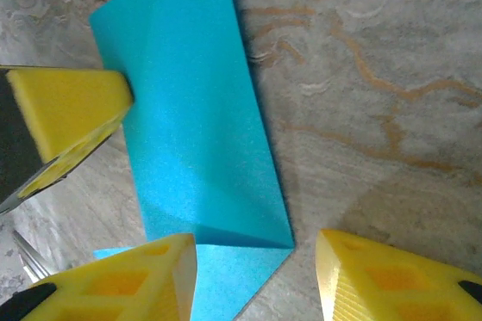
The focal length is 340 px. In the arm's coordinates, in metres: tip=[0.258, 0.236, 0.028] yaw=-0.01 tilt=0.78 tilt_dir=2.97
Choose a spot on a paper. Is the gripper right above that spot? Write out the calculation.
Paper: pixel (204, 175)
Going straight down, the gripper lands at: (285, 226)
Offset right in the image ≈ -0.034 m
Offset up in the image ≈ 0.007 m
Image right, in the arm's axes = (cos(yaw), sin(yaw)) = (cos(-0.01), sin(-0.01)) = (1.000, -0.010)
Image up, in the arm's axes = (-sin(yaw), cos(yaw)) = (0.010, 1.000)
Move = offset right × image right + offset up × image up = -0.034 × (1.000, -0.010) + 0.007 × (0.010, 1.000) = (-0.034, 0.007) m
New position = tip + move = (0.258, 0.236) + (-0.034, 0.007) = (0.224, 0.243) m
Length of the move = √((-0.034)² + 0.007²) = 0.035 m
Lined up (within 0.02 m)? 0.035 ≥ 0.02, so no
